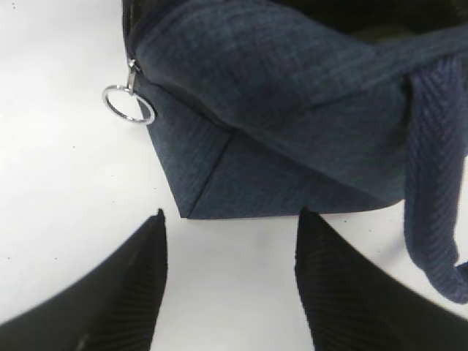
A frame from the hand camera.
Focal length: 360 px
Where do I need to move, side to side and up and down, to be pointing at the bag at (x=288, y=110)? Roughly is fine.
right 2 centimeters, then up 4 centimeters

Tell me the distance from the camera to the bag at (x=288, y=110). Roughly is fine.
10 centimeters

